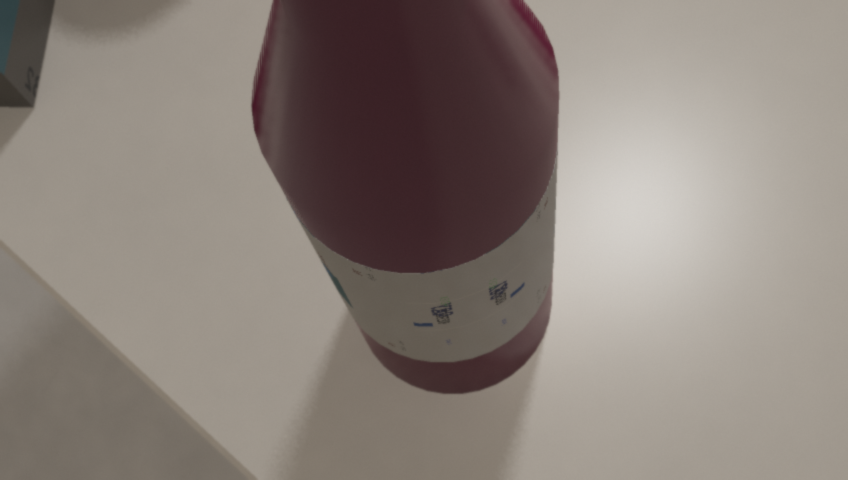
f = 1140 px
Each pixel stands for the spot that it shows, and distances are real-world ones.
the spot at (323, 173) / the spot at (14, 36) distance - 21 cm
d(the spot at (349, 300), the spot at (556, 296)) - 9 cm
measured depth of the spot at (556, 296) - 35 cm
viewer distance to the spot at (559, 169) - 36 cm
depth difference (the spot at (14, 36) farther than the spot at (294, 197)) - 16 cm
